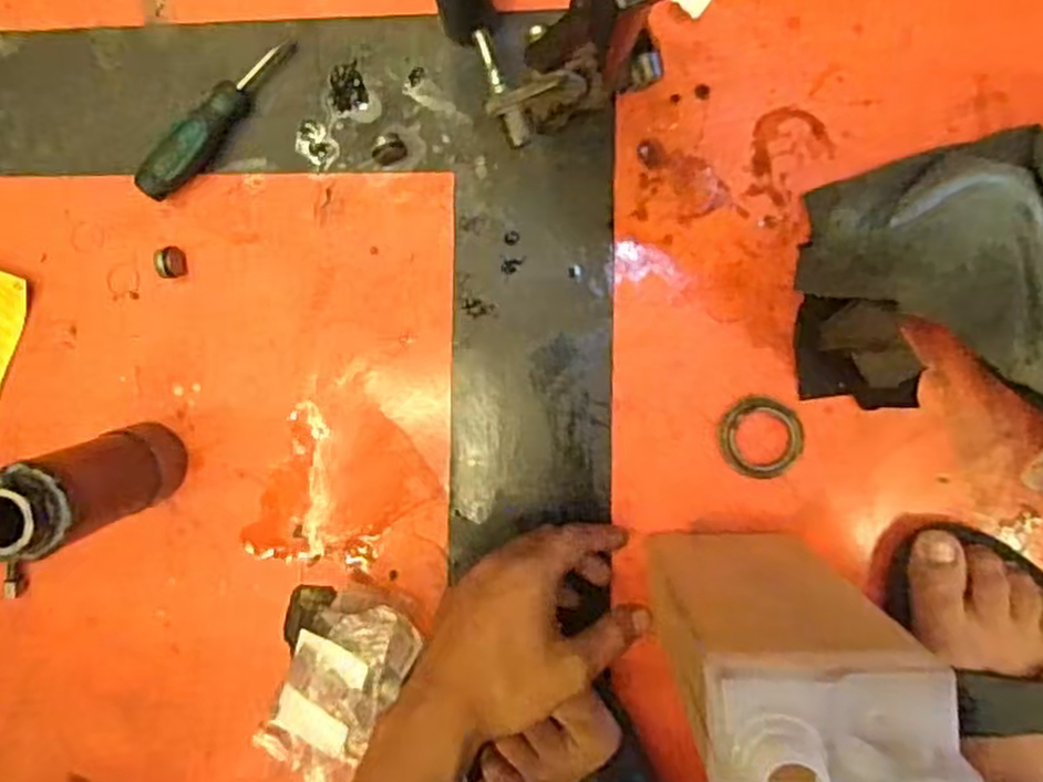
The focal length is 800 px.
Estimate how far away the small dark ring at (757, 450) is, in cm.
49.3
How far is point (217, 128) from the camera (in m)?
0.510
